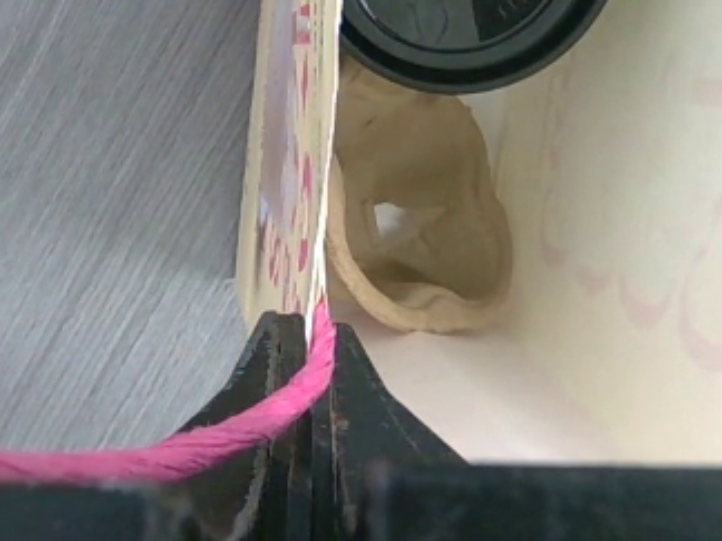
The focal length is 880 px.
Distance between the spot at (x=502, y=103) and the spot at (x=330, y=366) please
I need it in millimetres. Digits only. 270
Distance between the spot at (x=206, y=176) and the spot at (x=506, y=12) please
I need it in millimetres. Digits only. 171
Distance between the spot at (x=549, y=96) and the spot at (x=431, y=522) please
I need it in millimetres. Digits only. 315
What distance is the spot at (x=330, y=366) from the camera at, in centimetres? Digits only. 12
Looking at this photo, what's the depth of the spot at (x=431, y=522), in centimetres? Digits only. 3
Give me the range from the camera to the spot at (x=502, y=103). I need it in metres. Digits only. 0.37
